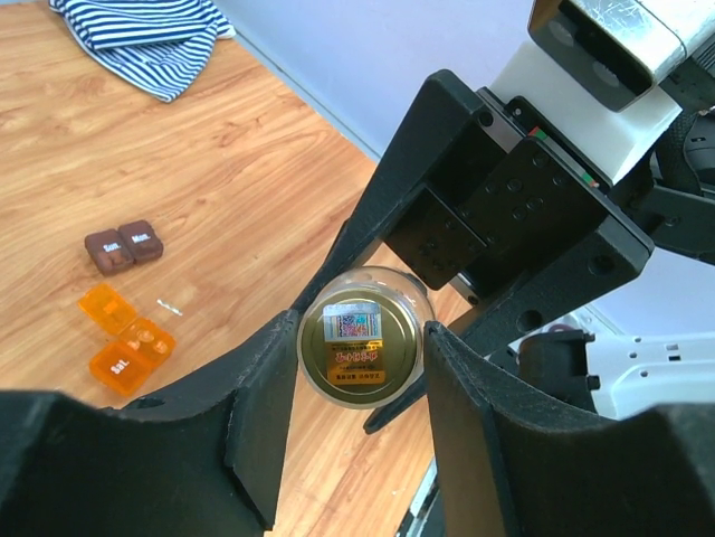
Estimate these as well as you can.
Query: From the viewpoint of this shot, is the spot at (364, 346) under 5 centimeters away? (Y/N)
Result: N
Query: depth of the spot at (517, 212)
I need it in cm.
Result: 17.2
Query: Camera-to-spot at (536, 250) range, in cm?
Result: 17.6
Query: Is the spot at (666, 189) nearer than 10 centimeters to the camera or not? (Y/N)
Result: N
